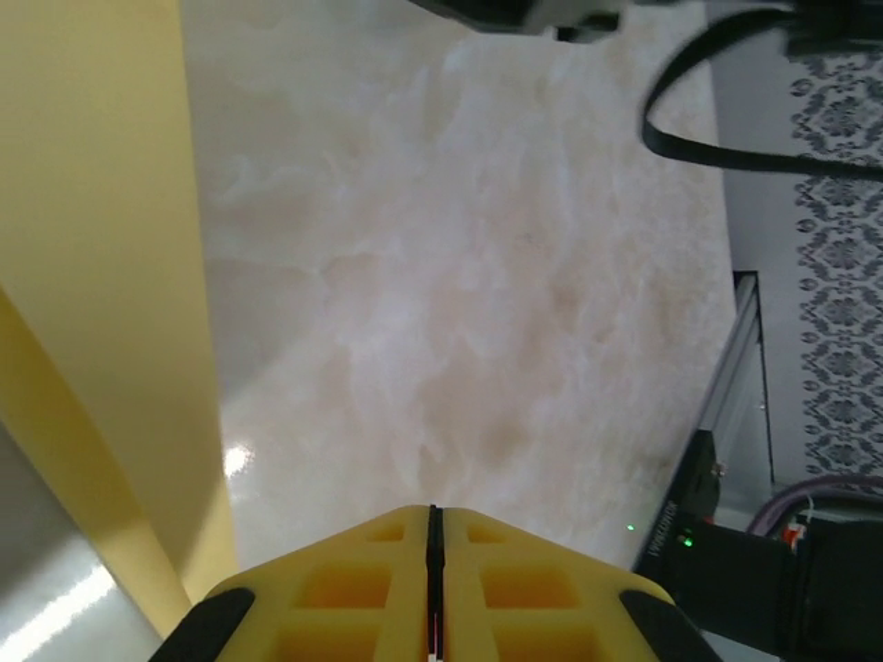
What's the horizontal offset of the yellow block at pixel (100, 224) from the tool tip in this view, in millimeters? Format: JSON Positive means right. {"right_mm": -61}
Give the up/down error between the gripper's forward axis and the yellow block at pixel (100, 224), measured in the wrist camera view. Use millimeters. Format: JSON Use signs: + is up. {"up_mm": 47}
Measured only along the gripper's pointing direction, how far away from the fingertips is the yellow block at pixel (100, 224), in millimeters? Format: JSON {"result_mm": 27}
